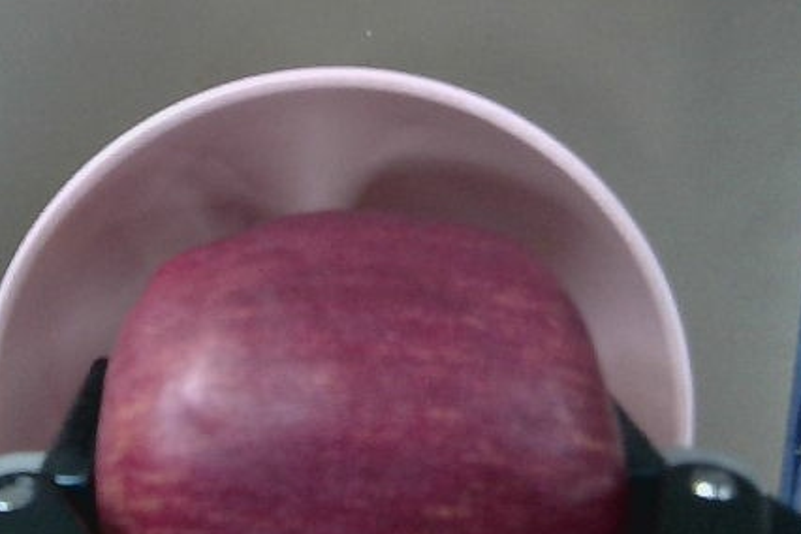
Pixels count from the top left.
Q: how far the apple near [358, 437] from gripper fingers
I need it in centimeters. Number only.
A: 5.9
